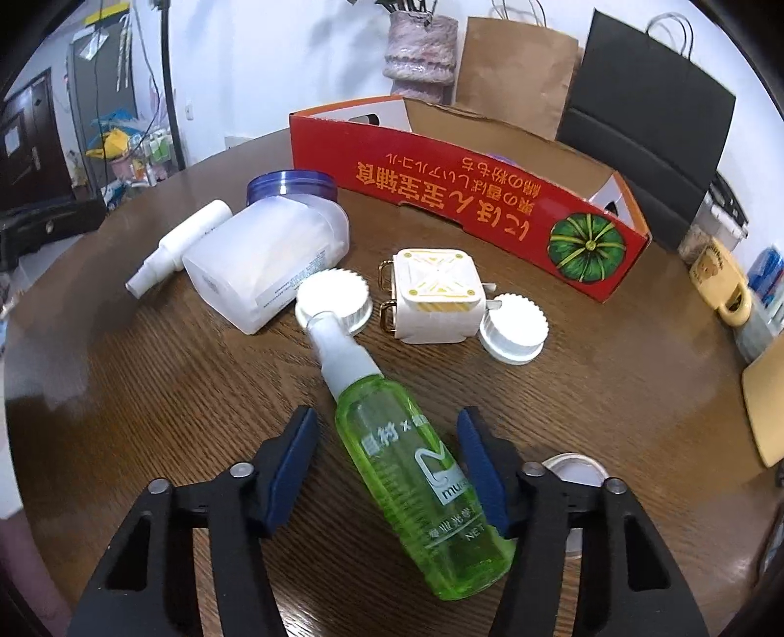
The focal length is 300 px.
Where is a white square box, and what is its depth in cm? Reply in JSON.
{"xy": [436, 294], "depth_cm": 13.6}
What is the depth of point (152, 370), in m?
0.130
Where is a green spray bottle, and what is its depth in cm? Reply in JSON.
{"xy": [417, 471], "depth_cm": 8.9}
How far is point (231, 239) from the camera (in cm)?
14.5
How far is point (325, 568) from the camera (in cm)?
8.8
